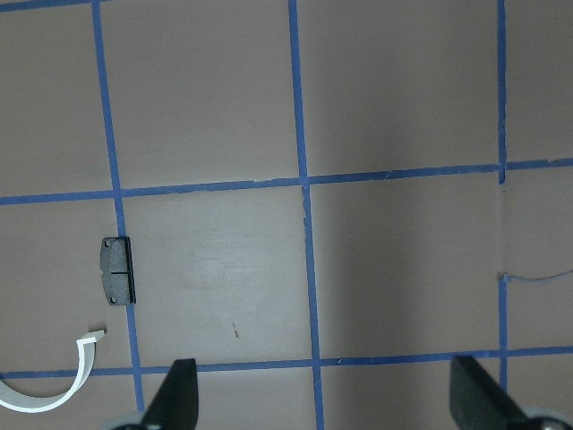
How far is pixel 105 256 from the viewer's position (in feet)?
1.747

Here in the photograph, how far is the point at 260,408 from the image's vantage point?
0.555 meters

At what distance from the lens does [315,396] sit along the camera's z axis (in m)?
0.550

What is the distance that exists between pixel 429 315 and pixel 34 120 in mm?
559

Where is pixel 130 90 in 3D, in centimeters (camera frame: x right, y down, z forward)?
(-19.8, -15.3, 51.1)

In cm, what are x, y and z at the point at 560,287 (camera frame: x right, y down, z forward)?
(34.0, 9.2, 52.1)

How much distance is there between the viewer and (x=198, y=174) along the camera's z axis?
52.0 cm

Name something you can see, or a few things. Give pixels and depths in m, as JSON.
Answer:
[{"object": "black block", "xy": [118, 270], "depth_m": 0.532}]

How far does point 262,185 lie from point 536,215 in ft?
1.120

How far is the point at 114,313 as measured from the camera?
546 millimetres

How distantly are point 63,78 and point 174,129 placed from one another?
151 millimetres

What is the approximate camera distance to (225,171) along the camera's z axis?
519 mm

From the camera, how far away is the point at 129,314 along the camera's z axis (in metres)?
0.546

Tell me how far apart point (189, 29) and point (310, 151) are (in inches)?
8.16

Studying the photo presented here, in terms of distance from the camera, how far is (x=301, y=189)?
518mm
